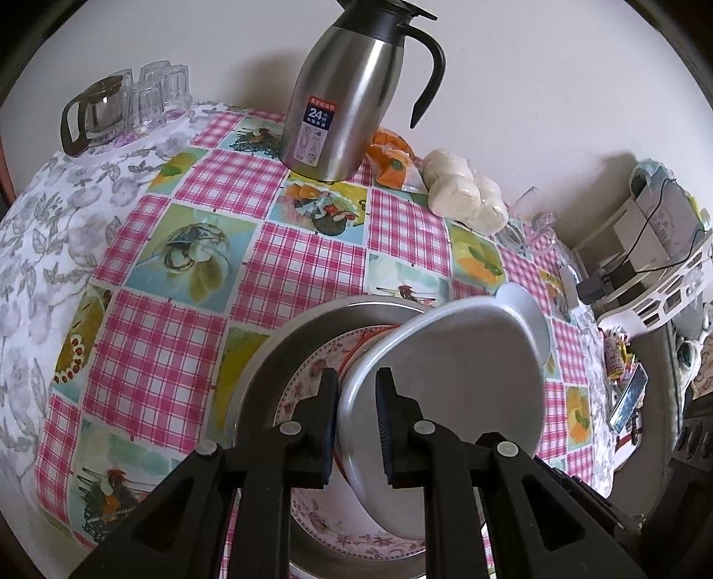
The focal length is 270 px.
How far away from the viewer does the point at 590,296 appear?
415 millimetres

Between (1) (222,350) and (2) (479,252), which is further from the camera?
(2) (479,252)

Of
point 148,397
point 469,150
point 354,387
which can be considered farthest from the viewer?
point 469,150

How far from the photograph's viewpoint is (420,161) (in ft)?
1.501

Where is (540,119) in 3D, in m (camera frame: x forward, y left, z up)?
(0.367, -0.384, 0.387)

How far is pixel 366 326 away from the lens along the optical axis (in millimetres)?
199

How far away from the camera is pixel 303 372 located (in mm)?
168

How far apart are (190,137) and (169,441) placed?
411 mm

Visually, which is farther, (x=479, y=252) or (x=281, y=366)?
(x=479, y=252)

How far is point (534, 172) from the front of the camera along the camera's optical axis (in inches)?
18.88

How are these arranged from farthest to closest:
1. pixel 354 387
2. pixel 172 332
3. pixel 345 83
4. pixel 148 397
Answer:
1. pixel 345 83
2. pixel 172 332
3. pixel 148 397
4. pixel 354 387

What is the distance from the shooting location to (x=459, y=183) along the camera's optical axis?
0.345 m

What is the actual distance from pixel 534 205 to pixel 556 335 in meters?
0.231

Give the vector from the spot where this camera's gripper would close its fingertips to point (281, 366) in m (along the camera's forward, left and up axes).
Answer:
(0.035, 0.046, -0.003)

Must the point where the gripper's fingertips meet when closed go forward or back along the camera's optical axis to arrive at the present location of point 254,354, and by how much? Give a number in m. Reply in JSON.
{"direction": "forward", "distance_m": 0.031}

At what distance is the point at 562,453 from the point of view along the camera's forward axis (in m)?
0.284

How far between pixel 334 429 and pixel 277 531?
45 millimetres

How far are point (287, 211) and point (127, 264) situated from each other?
0.624 ft

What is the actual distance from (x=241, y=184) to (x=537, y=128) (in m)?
0.576

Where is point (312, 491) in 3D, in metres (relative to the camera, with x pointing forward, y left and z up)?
(0.151, 0.029, -0.124)

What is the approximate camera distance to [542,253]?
0.503 metres

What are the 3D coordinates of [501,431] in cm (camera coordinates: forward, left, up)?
(13.1, -8.6, -7.3)

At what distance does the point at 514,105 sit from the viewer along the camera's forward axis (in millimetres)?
359

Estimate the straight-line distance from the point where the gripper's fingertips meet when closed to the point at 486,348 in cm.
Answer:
7.3

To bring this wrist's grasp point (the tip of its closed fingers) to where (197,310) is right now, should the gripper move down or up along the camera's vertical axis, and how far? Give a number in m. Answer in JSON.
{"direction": "up", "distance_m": 0.031}

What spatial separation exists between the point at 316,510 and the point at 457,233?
39.8 centimetres
